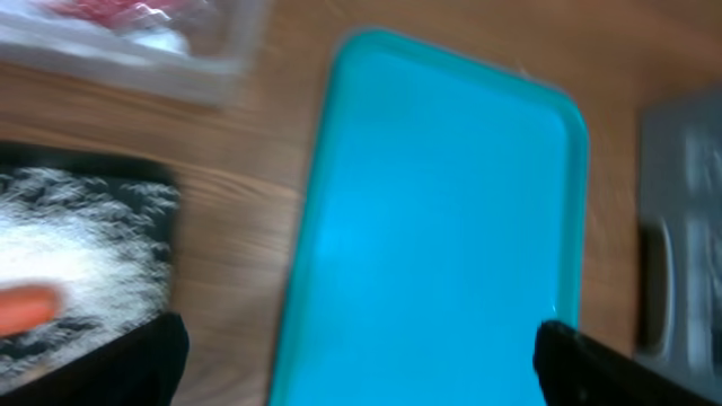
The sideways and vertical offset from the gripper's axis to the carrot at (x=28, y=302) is 23.0 cm to the left and 9.9 cm down.
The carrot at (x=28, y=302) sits 27.8 cm from the gripper's fingertips.
